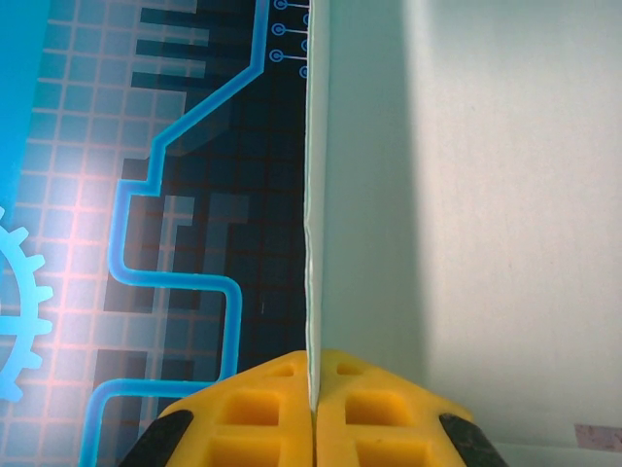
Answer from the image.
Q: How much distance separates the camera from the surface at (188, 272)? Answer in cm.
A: 42.6 centimeters.
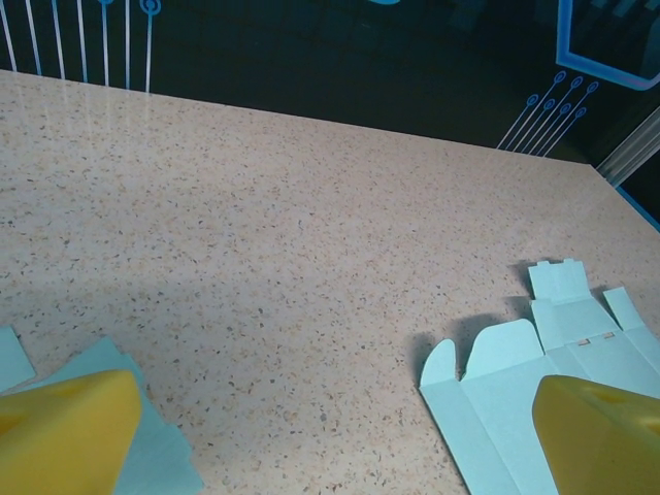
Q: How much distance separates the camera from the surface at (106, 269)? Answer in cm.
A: 26.6 centimeters.
